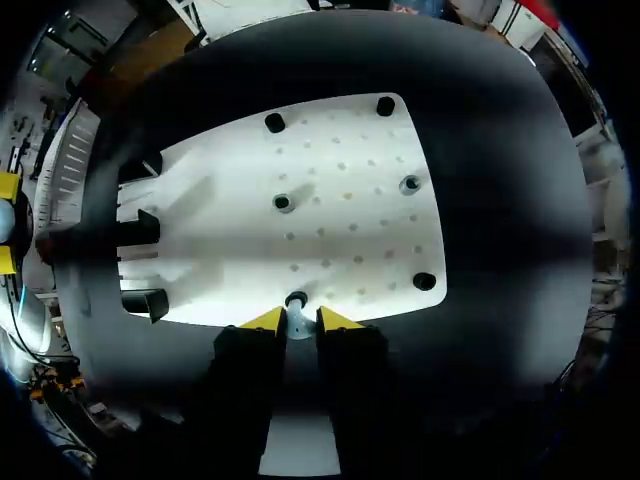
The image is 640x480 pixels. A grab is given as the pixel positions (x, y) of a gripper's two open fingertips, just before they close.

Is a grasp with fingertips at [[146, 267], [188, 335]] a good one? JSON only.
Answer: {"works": true}

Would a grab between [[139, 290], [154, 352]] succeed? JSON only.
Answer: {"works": false, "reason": "misses"}

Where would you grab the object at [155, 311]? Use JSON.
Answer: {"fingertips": [[155, 261], [181, 342]]}

